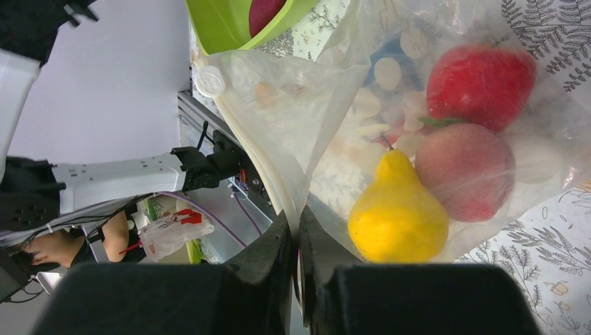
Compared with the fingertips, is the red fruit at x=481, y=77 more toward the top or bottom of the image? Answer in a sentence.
The red fruit at x=481, y=77 is closer to the top edge than the fingertips.
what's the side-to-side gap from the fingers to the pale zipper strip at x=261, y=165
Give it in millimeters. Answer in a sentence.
To line the gripper up with the pale zipper strip at x=261, y=165, it needs to move 16 mm left.
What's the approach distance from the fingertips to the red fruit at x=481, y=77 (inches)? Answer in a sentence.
In the pointing direction, the distance still to close between the jaws and the red fruit at x=481, y=77 is 5.0 in.
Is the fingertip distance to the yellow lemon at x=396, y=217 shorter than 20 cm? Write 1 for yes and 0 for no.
1
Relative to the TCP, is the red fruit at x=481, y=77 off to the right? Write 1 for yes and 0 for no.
1
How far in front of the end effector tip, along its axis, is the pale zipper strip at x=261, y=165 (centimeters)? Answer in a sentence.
Along where the gripper points, the separation between its tips and the pale zipper strip at x=261, y=165 is 1.0 cm.
